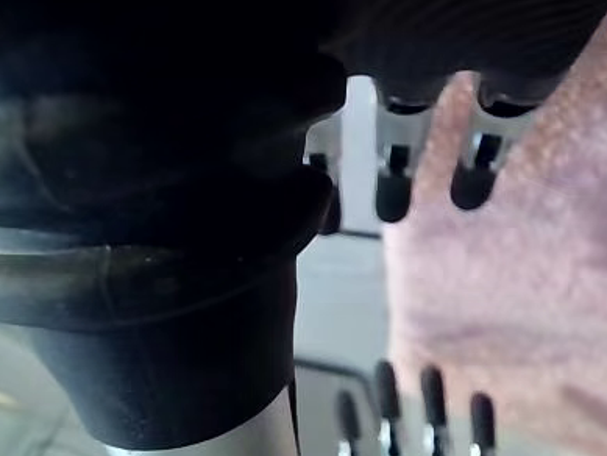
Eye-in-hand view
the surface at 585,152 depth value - 0.190 m
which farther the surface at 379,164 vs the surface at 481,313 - the surface at 481,313
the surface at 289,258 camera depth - 0.070 m
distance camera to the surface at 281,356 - 0.083 m
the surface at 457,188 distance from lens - 0.158 m
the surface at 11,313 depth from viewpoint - 0.065 m
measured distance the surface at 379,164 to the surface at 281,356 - 0.088 m
